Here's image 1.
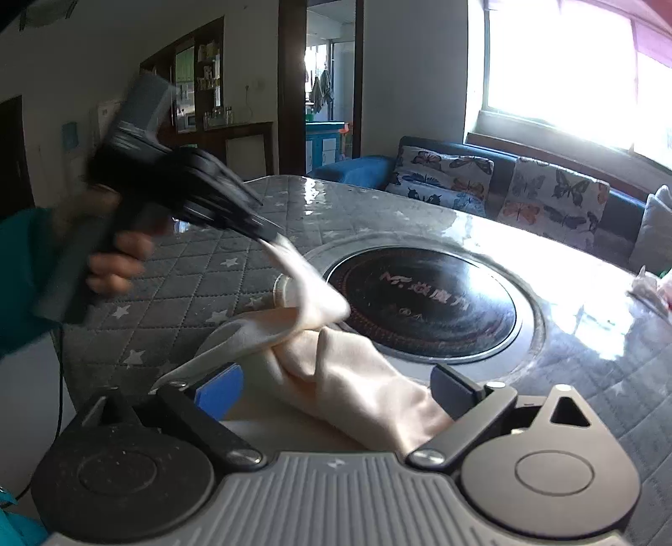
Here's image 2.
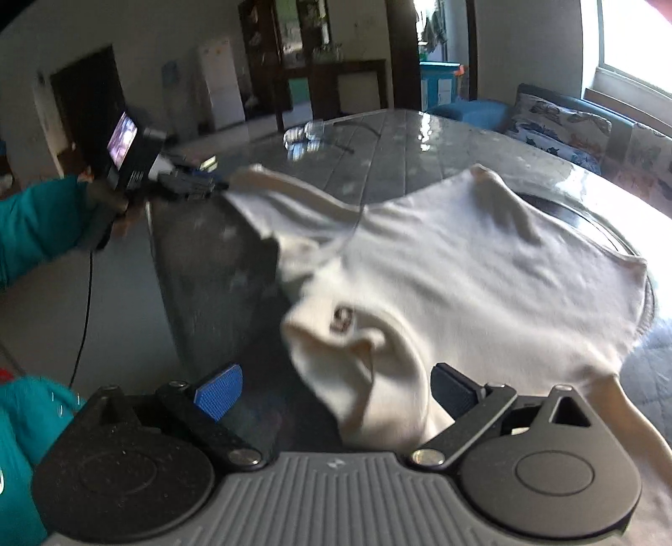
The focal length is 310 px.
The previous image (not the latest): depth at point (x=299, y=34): 2.12 m.
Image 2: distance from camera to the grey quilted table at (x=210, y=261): 0.31 m.
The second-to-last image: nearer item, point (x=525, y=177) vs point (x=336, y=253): Point (x=336, y=253).
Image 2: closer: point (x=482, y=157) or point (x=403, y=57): Point (x=482, y=157).
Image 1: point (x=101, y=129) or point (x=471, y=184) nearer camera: Point (x=471, y=184).
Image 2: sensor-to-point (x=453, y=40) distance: 2.94 m.
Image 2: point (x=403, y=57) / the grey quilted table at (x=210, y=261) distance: 2.82 m.
